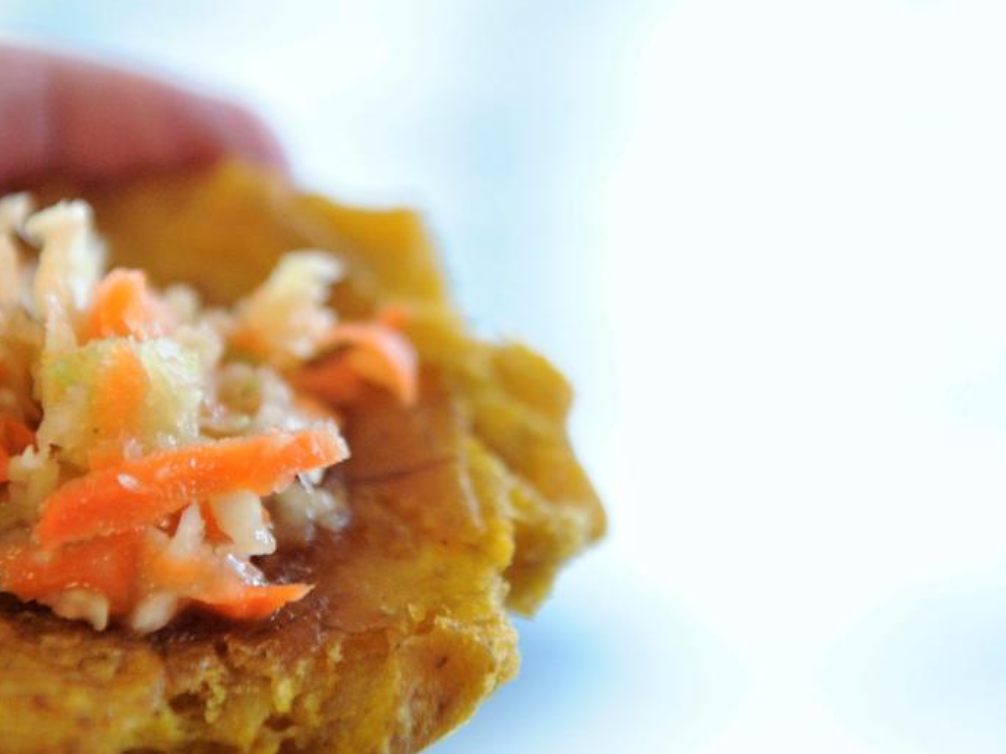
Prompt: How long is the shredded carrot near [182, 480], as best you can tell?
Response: ~0.9 inches

